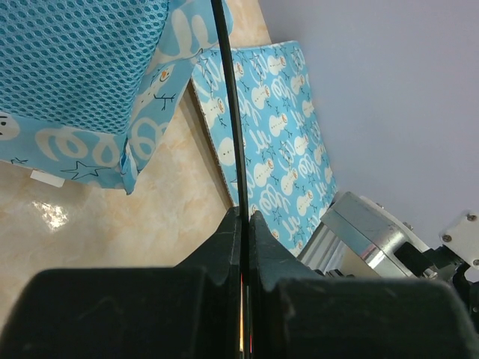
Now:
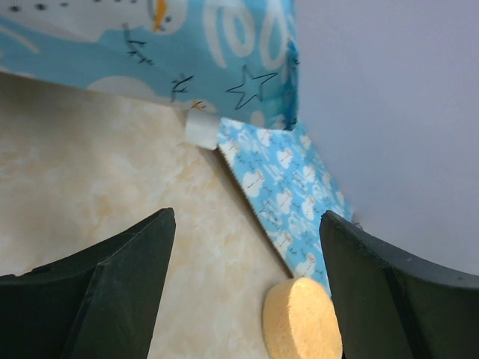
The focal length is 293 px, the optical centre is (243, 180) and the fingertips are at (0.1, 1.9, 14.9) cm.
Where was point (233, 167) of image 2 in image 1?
[210, 130]
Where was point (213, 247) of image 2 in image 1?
[169, 212]
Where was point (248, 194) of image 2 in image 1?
[222, 162]
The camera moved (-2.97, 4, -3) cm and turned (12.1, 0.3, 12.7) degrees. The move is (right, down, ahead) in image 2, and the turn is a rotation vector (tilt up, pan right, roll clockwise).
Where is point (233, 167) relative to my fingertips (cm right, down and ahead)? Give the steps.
In image 1: (210, 130)
Lens distortion: small
Corrected for the turn = (210, 130) rotated by (-12.1, -0.3, -12.7) degrees = (206, 200)
Shift in y = 200 - 167 = 33 px
Pixels from centre = 200 - 180 = 20 px
Depth = (focal length × move down - pixels from centre × move ahead) / shift = (293 × 4 - 20 × (-3)) / 33 = (1172 - (-60)) / 33 = 1232 / 33 = 37.3 cm
Right of the camera ≈ -1.3 cm
Down from the camera ≈ -1.5 cm
From the fingertips = (right, down, depth) - fingertips = (-1.3, -1.5, 37.3) - (0.1, 1.9, 14.9) = (-1.4, -3.4, 22.4) cm
Between the fingers? no
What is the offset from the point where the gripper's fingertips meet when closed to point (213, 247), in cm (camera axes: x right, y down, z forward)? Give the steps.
In image 1: (169, 212)
Lens distortion: small
Corrected for the turn = (169, 212) rotated by (-12.1, -0.3, -12.7) degrees = (180, 294)
Shift in y = 294 - 247 = 47 px
Pixels from centre = 294 - 180 = 114 px
Depth = (focal length × move down - pixels from centre × move ahead) / shift = (293 × 4 - 114 × (-3)) / 47 = (1172 - (-342)) / 47 = 1514 / 47 = 32.2 cm
Right of the camera = (x - centre x) × depth / focal length = (213 - 243) × 32.2 / 293 = -3.3 cm
Down from the camera = (y - centre y) × depth / focal length = (247 - 180) × 32.2 / 293 = 7.4 cm
From the fingertips = (right, down, depth) - fingertips = (-3.3, 7.4, 32.2) - (0.1, 1.9, 14.9) = (-3.4, 5.5, 17.3) cm
Between the fingers? no
